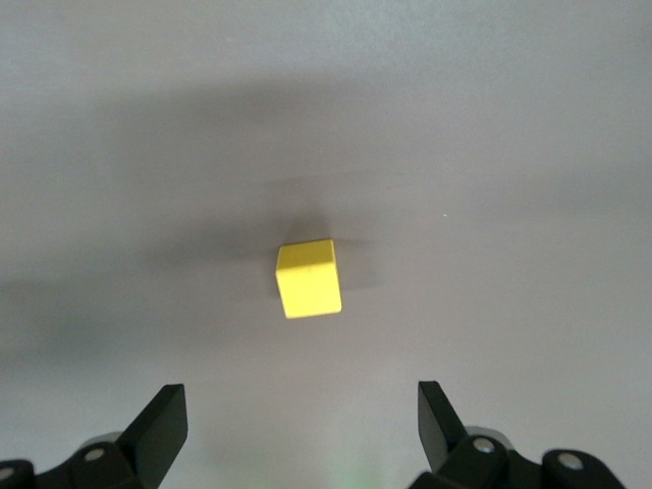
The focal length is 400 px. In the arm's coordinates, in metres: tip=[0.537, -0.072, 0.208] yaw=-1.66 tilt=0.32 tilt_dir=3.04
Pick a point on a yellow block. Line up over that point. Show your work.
Yellow block: pixel (307, 267)
Spot straight below the gripper: (314, 215)
Offset right in the picture ≈ -0.006 m
Offset up in the picture ≈ -0.028 m
Picture right, in the arm's axes = (cos(yaw), sin(yaw)) = (cos(-1.66), sin(-1.66)) = (-0.089, -0.996)
Picture up, in the arm's axes = (-sin(yaw), cos(yaw)) = (0.996, -0.089)
Move = offset right × picture right + offset up × picture up = -0.006 × (-0.089, -0.996) + (-0.028) × (0.996, -0.089) = (-0.027, 0.008) m
Goal = tip + move = (0.537, -0.072) + (-0.027, 0.008) = (0.510, -0.064) m
Length of the move = √((-0.027)² + 0.008²) = 0.028 m
Already lined up (within 0.02 m)? 0.028 ≥ 0.02, so no
